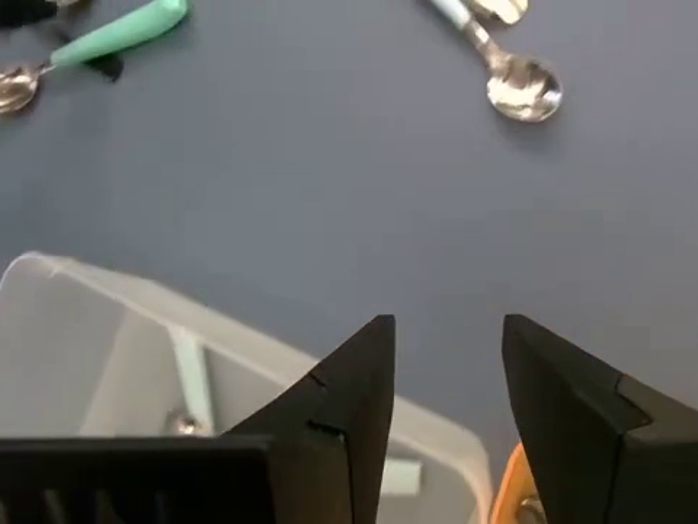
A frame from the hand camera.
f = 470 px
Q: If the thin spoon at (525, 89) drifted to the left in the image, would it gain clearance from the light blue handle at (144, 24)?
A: no
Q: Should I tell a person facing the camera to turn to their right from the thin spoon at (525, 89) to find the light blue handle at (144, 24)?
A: yes
